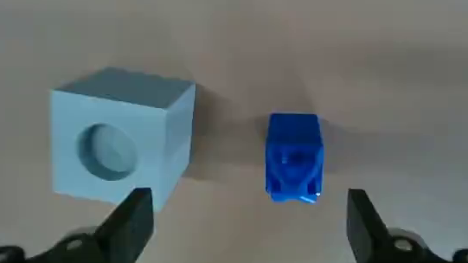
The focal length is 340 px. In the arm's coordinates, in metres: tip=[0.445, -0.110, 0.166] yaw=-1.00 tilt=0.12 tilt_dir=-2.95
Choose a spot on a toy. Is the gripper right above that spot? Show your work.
Toy: pixel (294, 157)
Where the gripper would land: (271, 97)
Offset right in the image ≈ 0.022 m
Offset up in the image ≈ -0.027 m
Image right, in the arm's axes = (cos(yaw), sin(yaw)) = (cos(-1.00), sin(-1.00)) = (0.540, -0.841)
Image up, in the arm's axes = (-sin(yaw), cos(yaw)) = (0.841, 0.540)
Move = offset right × image right + offset up × image up = 0.022 × (0.540, -0.841) + (-0.027) × (0.841, 0.540) = (-0.011, -0.033) m
Target = tip + move = (0.445, -0.110) + (-0.011, -0.033) = (0.434, -0.143) m
Distance to move = √((-0.011)² + (-0.033)²) = 0.035 m
Lined up (within 0.02 m)? 0.035 ≥ 0.02, so no
